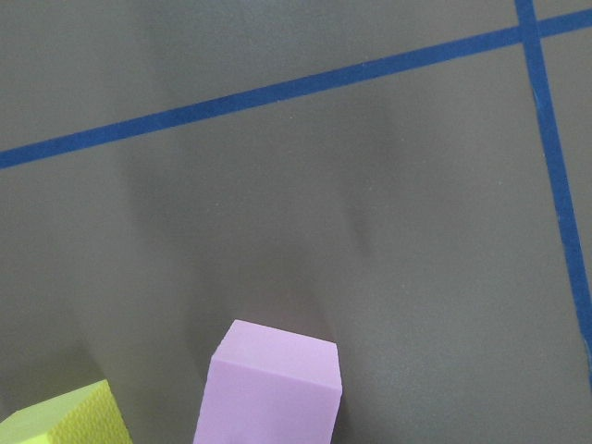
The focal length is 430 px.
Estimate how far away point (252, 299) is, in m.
0.259
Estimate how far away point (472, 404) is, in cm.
25.8
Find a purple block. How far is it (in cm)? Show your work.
Pixel: (272, 392)
Edge pixels: (207, 380), (338, 407)
Size in pixels = sqrt((338 - 207)^2 + (407 - 380)^2) = 134 px
Real size ≈ 5.9 cm
Distance from the camera = focal length * real size / size in pixels = 430 * 5.9 / 134 = 18.9 cm
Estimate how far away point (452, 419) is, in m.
0.259
